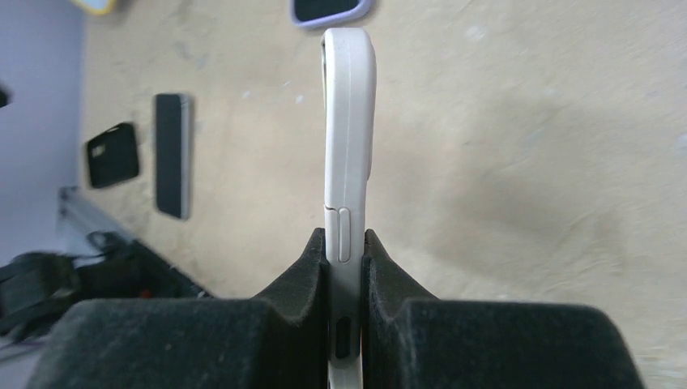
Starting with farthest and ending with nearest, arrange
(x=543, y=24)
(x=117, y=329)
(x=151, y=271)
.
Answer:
(x=151, y=271) → (x=543, y=24) → (x=117, y=329)

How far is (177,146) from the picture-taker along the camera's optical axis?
0.404 metres

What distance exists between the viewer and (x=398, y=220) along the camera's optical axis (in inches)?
10.21

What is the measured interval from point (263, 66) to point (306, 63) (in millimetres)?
53

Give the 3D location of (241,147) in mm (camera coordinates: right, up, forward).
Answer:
(-108, 53, 352)

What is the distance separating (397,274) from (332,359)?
3.6 cm

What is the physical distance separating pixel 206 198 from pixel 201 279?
98mm

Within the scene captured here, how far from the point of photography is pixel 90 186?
0.555m

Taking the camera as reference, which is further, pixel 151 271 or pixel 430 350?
pixel 151 271

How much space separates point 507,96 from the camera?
212mm

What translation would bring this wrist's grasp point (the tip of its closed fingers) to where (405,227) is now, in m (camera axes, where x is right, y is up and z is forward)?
(0.042, -0.004, 0.107)

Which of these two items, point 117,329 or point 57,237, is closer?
point 117,329

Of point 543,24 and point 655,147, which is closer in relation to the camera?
point 655,147

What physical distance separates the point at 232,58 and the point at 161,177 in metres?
0.180

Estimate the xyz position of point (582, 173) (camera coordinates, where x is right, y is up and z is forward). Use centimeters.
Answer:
(12.9, 1.5, 19.3)

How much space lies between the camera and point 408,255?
25.7 cm

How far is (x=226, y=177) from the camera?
0.370m

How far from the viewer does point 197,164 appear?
397 mm

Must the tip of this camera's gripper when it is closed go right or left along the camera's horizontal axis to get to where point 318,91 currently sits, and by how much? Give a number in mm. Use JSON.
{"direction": "left", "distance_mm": 24}

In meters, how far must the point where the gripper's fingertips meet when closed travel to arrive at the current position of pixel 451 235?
0.113

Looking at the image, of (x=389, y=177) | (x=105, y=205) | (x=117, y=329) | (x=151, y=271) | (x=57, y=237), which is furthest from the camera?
(x=57, y=237)

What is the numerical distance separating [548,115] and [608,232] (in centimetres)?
7.2

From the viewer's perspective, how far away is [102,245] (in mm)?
523

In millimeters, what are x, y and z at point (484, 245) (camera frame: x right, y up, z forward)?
(86, -29, 226)

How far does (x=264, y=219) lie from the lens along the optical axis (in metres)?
0.341

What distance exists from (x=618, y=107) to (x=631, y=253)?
0.077 m

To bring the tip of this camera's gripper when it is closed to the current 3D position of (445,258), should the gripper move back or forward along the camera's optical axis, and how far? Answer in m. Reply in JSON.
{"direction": "forward", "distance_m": 0.092}
